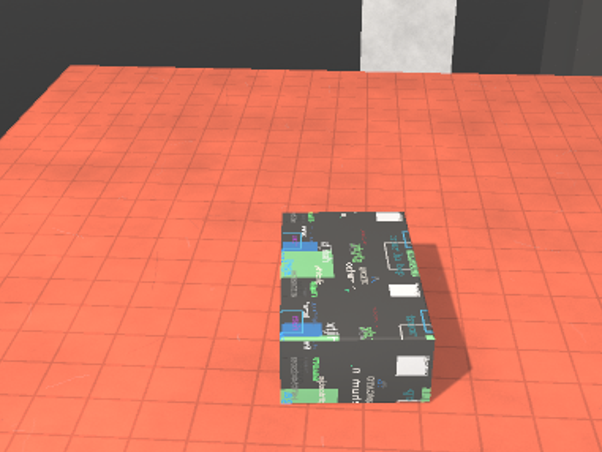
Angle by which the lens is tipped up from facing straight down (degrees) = 62
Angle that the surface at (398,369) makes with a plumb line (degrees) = 0
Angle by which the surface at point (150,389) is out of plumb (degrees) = 90
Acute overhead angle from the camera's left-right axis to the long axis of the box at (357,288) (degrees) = 89
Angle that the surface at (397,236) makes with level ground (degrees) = 0
